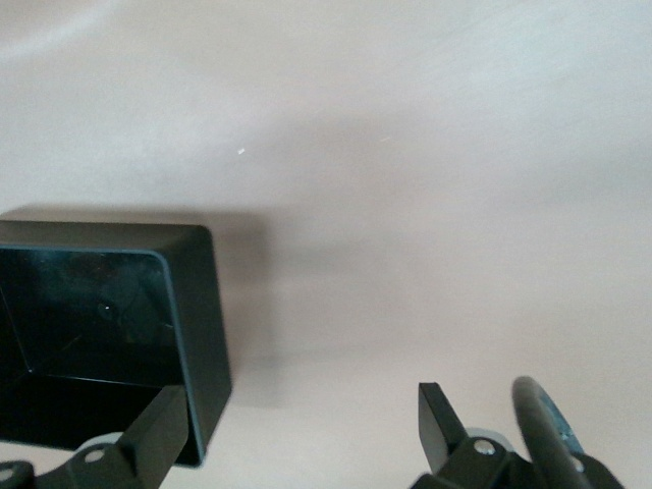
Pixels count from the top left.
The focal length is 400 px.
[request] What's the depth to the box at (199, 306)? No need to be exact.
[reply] 38 centimetres
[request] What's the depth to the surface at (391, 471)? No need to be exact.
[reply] 50 centimetres
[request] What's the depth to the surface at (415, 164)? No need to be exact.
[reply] 37 centimetres
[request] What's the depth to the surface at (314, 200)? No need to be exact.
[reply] 40 centimetres
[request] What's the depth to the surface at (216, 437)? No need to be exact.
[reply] 54 centimetres
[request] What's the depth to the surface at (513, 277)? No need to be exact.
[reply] 39 centimetres
